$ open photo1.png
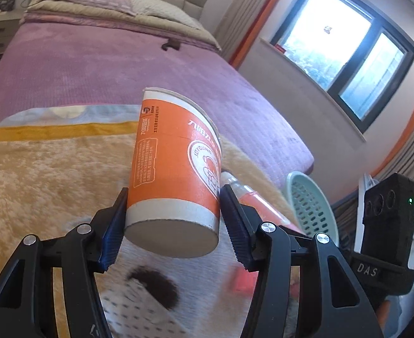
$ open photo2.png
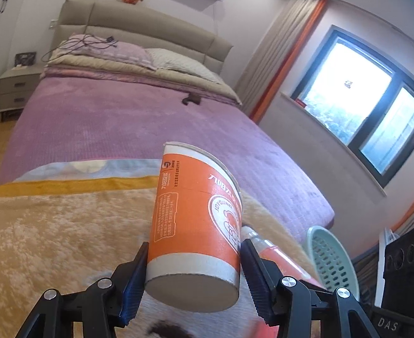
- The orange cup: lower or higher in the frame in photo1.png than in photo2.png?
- higher
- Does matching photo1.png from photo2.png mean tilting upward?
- no
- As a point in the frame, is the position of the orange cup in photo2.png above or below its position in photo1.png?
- below
